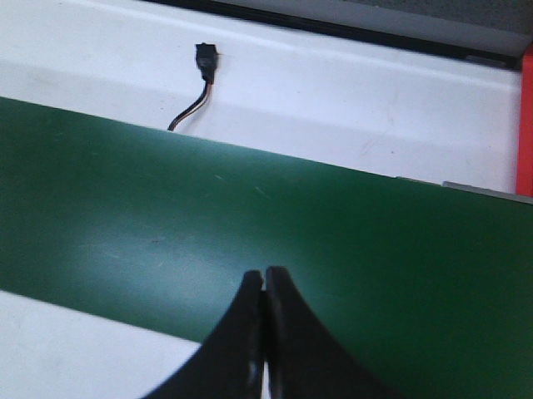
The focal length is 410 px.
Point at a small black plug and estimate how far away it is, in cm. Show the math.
Position in the image: (206, 51)
Endpoints: (206, 44), (206, 81)
Size in the image = 81 - 44 = 37 px
True size ≈ 3.8 cm
Distance from the camera = focal length * true size / size in the image = 410 * 3.8 / 37 = 42.1 cm
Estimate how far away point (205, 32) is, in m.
0.435
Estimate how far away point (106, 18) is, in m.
0.446
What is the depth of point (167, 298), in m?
0.282
